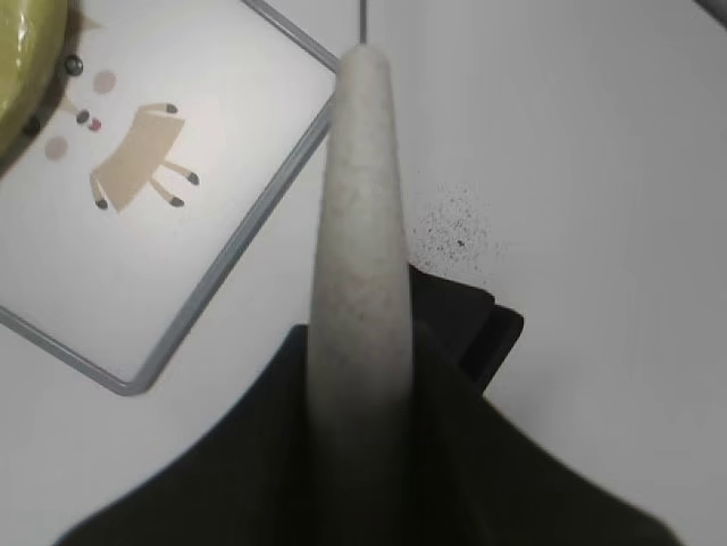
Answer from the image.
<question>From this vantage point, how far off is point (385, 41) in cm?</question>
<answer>It's 32.5 centimetres away.</answer>
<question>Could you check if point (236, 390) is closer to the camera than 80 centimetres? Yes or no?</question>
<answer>yes</answer>
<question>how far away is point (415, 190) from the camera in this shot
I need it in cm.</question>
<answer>33.3 centimetres or so.</answer>
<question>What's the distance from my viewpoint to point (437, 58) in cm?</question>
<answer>Estimated at 32.9 centimetres.</answer>
